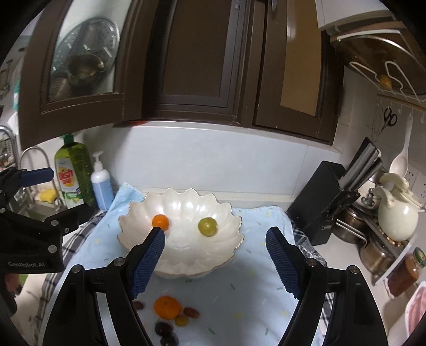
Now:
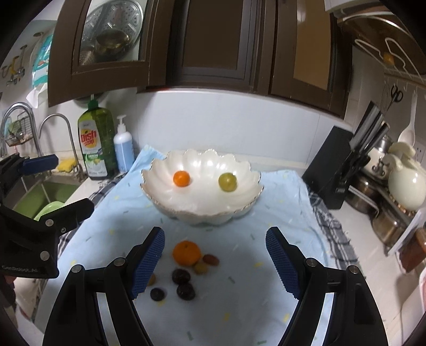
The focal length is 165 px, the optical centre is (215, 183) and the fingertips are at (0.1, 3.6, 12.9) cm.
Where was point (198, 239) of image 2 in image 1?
[178, 293]
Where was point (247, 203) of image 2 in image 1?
[227, 254]
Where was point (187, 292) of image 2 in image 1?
[170, 343]
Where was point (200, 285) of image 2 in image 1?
[183, 335]
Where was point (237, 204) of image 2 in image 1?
[217, 252]
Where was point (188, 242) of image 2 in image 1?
[167, 298]
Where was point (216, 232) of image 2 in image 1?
[196, 284]
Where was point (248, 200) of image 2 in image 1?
[228, 251]
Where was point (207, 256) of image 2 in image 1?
[187, 309]
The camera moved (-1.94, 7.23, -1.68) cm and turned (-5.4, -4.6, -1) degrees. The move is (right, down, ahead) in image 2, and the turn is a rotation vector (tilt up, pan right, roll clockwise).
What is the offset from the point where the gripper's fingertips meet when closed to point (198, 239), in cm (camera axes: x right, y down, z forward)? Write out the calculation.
Same point in image 1: (178, 293)
Lens distortion: too large to triangulate
Estimated depth ≈ 29.8 cm
Right of the camera ≈ -3.1 cm
Down from the camera ≈ 10.8 cm
Offset = (right, down, depth) - fingertips = (-3.1, 10.8, 29.8) - (0.1, 3.6, 12.9) = (-3.2, 7.2, 16.9) cm
If I closed now, would that point be between the fingertips? no
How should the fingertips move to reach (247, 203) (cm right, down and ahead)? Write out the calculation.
Same point in image 1: (227, 254)
Lens distortion: too large to triangulate
Estimated depth ≈ 33.8 cm
Right of the camera ≈ 6.7 cm
Down from the camera ≈ 4.2 cm
Offset = (right, down, depth) - fingertips = (6.7, 4.2, 33.8) - (0.1, 3.6, 12.9) = (6.6, 0.6, 20.9) cm
If I closed now, would that point be between the fingertips? no
